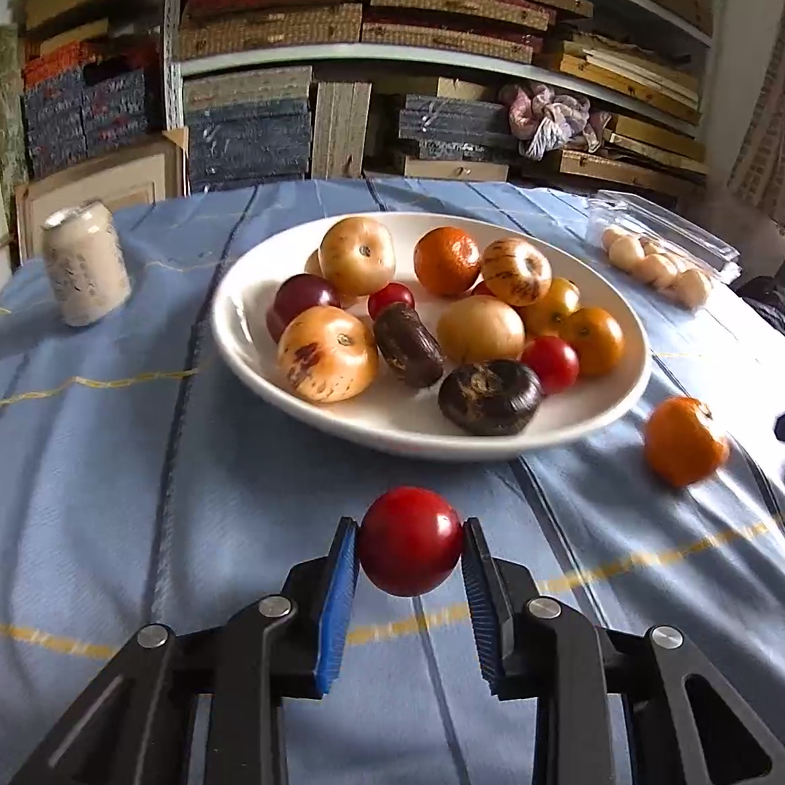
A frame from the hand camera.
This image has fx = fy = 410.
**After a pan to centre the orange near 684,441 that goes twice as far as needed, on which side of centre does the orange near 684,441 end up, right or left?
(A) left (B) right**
A

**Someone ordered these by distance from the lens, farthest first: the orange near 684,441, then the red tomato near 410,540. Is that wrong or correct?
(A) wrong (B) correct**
B

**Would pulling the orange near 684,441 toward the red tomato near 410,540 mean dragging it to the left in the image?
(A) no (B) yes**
B

